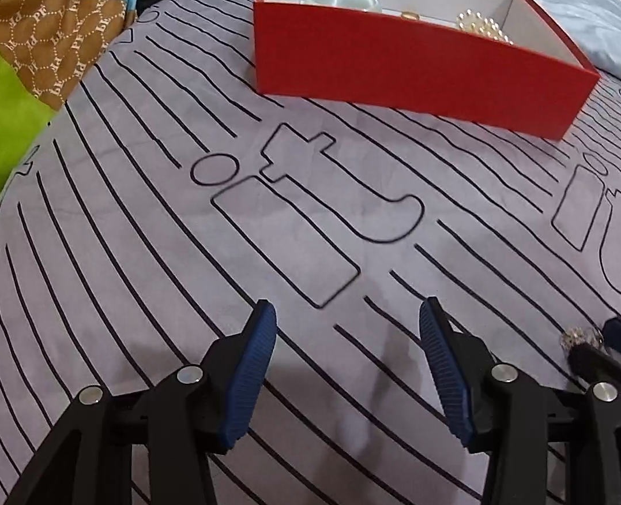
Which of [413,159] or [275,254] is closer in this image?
[275,254]

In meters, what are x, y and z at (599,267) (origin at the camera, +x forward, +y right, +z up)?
(0.161, 0.171, -0.015)

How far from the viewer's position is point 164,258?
0.154 meters

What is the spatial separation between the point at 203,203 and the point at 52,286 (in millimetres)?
91

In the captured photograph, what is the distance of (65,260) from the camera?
14.8 cm

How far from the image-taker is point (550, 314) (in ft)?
0.487

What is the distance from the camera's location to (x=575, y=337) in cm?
14.2

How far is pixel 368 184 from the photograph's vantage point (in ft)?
0.594

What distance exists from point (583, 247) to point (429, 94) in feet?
0.453

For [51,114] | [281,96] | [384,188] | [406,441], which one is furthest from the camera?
[51,114]

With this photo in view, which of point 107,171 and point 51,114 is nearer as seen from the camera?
point 107,171

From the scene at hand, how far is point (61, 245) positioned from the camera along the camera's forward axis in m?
0.151

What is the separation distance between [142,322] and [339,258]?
0.304 feet

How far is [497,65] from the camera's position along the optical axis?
16.8cm

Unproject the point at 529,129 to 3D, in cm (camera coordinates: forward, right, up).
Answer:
(20.7, 15.5, 8.5)

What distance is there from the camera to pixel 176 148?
187mm

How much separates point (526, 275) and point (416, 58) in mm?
137

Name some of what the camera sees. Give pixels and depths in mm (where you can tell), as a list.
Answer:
- red box [403, 68]: 185 mm
- gold ring [409, 15]
